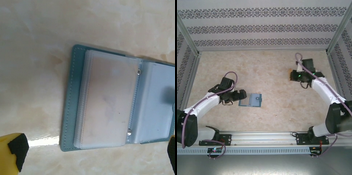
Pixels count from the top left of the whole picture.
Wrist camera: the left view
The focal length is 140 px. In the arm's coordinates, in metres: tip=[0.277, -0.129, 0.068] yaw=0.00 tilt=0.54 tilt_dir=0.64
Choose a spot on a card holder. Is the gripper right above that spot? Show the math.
Card holder: pixel (124, 100)
Going straight down, the gripper lands at: (75, 117)
Offset right in the image ≈ 0.051 m
Offset up in the image ≈ 0.013 m
Image right, in the arm's axes = (cos(yaw), sin(yaw)) = (cos(0.00), sin(0.00)) = (1.000, 0.000)
Image up, in the arm's axes = (-sin(yaw), cos(yaw)) = (0.000, 1.000)
Move = offset right · image right + offset up · image up = 0.051 · (1.000, 0.000) + 0.013 · (0.000, 1.000) = (0.051, 0.013) m
Target = tip + move = (0.277, -0.129) + (0.051, 0.013) = (0.328, -0.116) m
Distance to move = √(0.051² + 0.013²) = 0.053 m
Lined up (within 0.02 m)? 0.053 ≥ 0.02, so no
